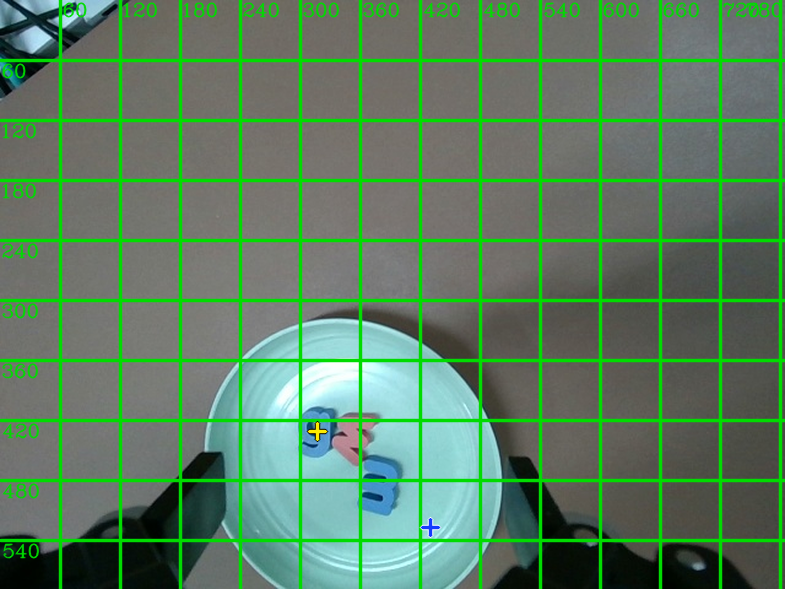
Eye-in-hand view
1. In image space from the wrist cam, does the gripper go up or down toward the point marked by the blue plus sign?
down
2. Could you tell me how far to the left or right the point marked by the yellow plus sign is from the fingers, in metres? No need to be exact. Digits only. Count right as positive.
-0.04
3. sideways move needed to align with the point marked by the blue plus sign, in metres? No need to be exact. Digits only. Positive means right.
0.03
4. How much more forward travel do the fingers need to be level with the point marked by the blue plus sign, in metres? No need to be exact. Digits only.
0.15
